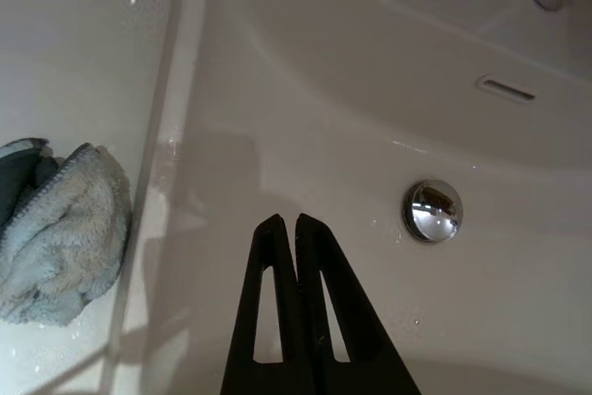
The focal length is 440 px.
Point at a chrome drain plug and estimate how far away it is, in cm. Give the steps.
Pixel: (433, 202)
Endpoints: (433, 179), (433, 242)
Apparent span = 242 - 179 = 63 px
Physical span ≈ 6.5 cm
Depth = focal length · physical span / apparent span = 440 · 6.5 / 63 = 45.4 cm
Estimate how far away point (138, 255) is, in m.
0.258
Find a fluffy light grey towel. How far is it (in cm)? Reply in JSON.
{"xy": [42, 231], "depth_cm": 23.7}
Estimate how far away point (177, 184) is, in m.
0.269
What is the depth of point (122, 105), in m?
0.327
